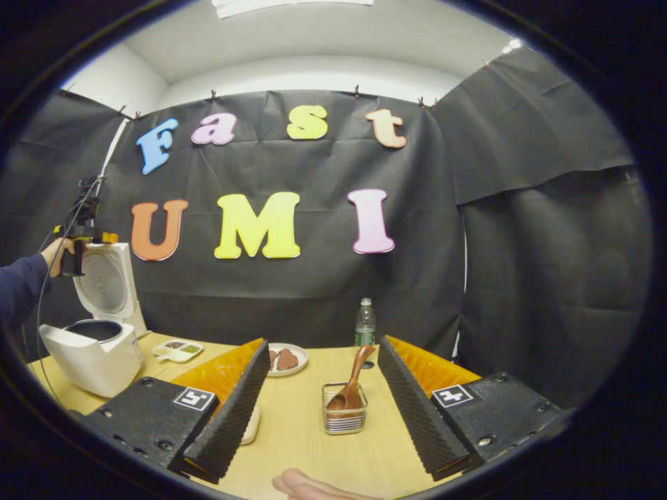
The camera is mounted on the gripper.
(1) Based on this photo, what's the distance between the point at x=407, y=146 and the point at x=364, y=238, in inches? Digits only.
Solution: 23.9
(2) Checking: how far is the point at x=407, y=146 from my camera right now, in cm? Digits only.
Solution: 98.2
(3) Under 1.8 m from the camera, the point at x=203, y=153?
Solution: Yes.
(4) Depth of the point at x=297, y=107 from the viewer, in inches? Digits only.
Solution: 37.1
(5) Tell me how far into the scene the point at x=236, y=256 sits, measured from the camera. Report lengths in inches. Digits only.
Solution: 33.3
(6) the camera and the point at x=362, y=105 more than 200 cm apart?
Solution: No.
